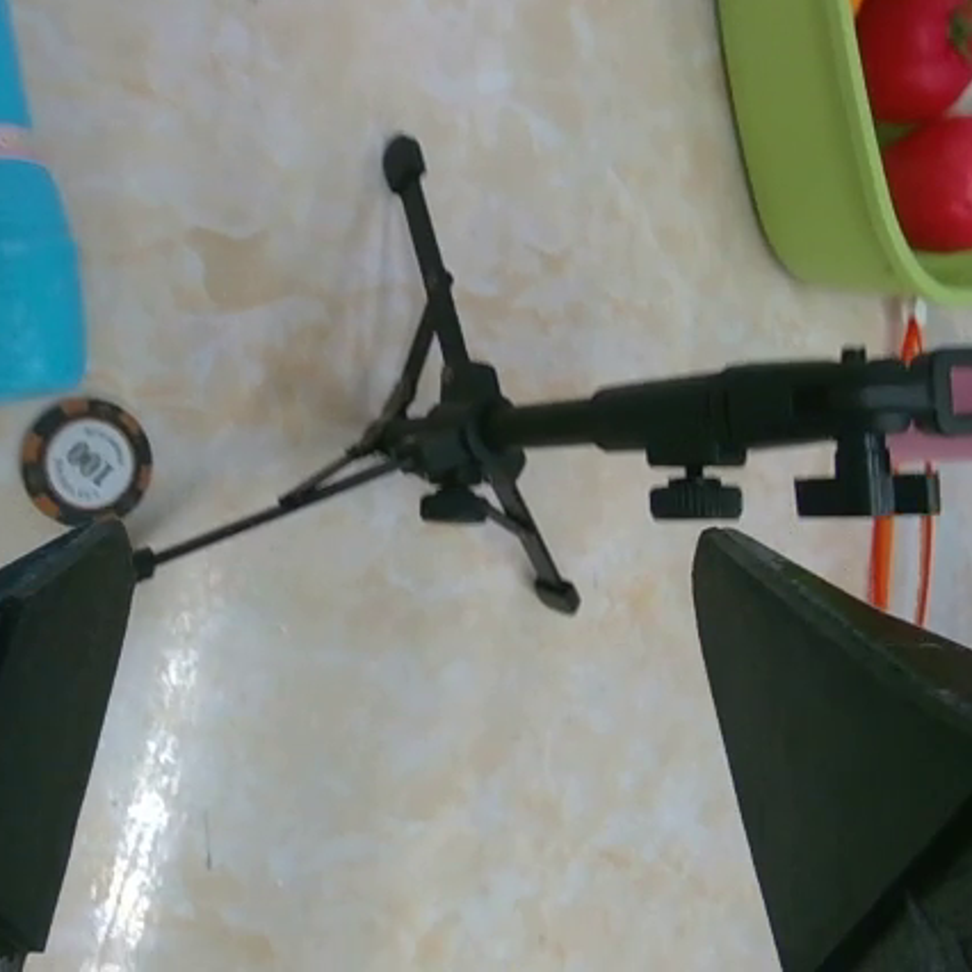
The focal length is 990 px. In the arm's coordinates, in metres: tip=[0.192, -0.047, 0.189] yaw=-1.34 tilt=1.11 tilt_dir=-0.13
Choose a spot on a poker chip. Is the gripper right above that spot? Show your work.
Poker chip: at (83, 452)
Where the gripper would land: (57, 546)
Gap right in the picture ≈ 0.007 m
Gap up in the picture ≈ 0.028 m
Picture right, in the arm's axes = (cos(yaw), sin(yaw)) = (cos(-1.34), sin(-1.34)) = (0.229, -0.973)
Picture up, in the arm's axes = (-sin(yaw), cos(yaw)) = (0.973, 0.229)
Move = gap right × picture right + gap up × picture up = 0.007 × (0.229, -0.973) + 0.028 × (0.973, 0.229) = (0.029, 0.000) m
Target = tip + move = (0.192, -0.047) + (0.029, 0.000) = (0.221, -0.047) m
Length of the move = √(0.029² + 0.000²) = 0.029 m
Lined up (within 0.02 m)? 0.029 ≥ 0.02, so no
